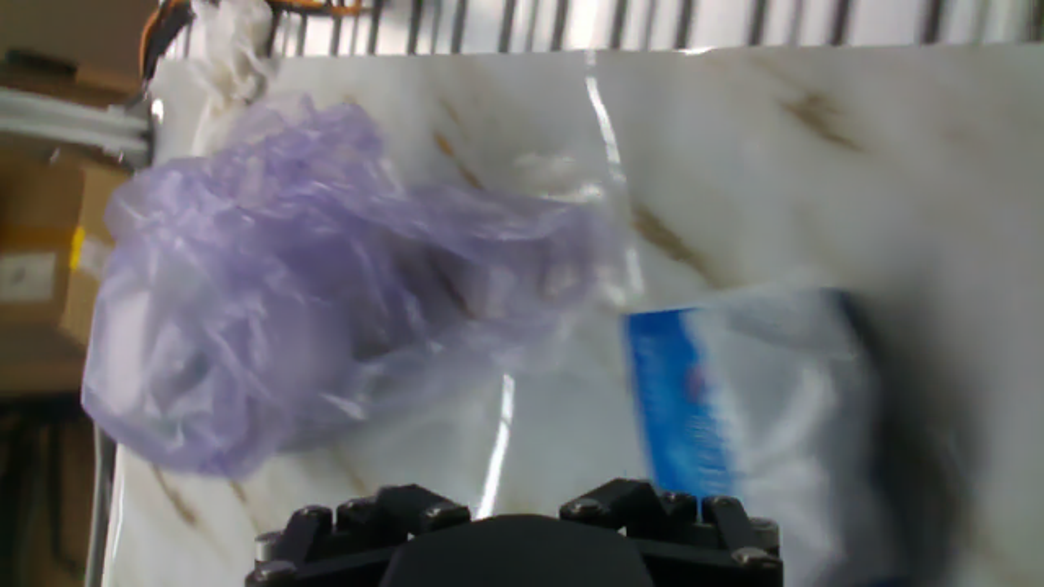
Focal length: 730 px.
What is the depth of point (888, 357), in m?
0.331
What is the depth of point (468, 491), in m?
0.465
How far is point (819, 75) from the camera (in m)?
0.350
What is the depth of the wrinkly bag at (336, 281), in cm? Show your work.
Physical size ≈ 18.3 cm
Endpoints: (271, 108), (386, 410)
Apparent size = √((386 - 271)² + (410 - 108)²) = 323 px
Distance from the camera = focal length × physical size / apparent size = 730 × 18.3 / 323 = 41.4 cm
